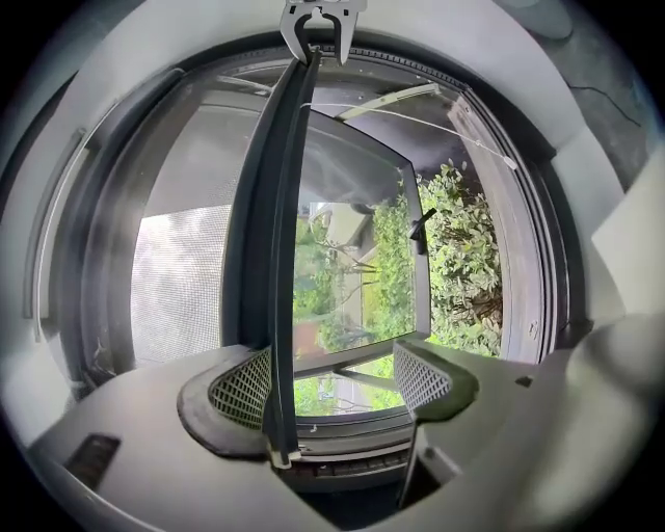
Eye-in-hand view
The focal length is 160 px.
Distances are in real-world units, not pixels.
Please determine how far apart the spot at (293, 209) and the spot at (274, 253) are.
1.6 in.
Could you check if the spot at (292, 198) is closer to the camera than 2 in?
No.
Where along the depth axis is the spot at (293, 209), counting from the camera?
4.8 in.
